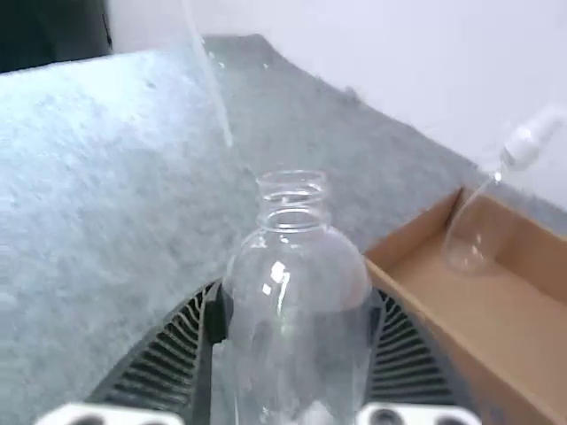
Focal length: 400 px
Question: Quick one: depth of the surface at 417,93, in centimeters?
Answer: 50.0 cm

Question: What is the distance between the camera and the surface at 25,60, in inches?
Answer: 38.9 in

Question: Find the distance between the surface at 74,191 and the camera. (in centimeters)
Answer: 35.1 cm

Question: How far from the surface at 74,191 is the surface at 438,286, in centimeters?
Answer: 32.0 cm

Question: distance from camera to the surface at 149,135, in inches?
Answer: 16.9 in

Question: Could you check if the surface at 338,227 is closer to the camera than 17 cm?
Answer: No

